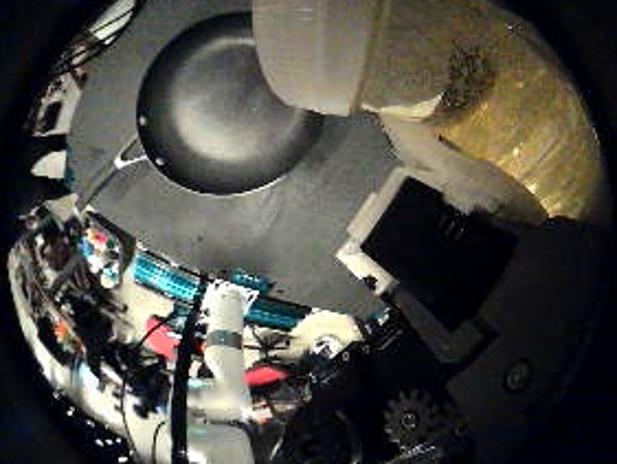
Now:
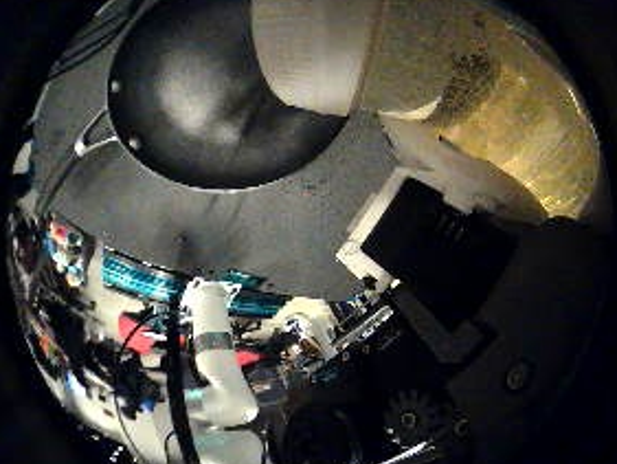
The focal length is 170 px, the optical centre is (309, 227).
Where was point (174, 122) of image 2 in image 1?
[194, 143]
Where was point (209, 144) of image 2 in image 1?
[221, 160]
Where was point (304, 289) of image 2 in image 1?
[315, 296]
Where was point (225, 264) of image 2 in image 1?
[237, 264]
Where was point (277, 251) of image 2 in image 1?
[285, 254]
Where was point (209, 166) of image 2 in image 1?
[221, 176]
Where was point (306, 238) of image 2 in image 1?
[312, 243]
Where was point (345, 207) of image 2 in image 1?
[349, 212]
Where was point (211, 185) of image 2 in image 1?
[220, 190]
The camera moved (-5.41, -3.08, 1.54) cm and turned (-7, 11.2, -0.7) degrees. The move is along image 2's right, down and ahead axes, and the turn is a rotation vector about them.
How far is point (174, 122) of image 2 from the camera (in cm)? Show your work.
In image 1: (194, 143)
Lens distortion: too large to triangulate
Estimated depth ≈ 13.9 cm
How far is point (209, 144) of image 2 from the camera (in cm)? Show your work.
In image 1: (221, 160)
Lens distortion: too large to triangulate
Estimated depth ≈ 17.0 cm
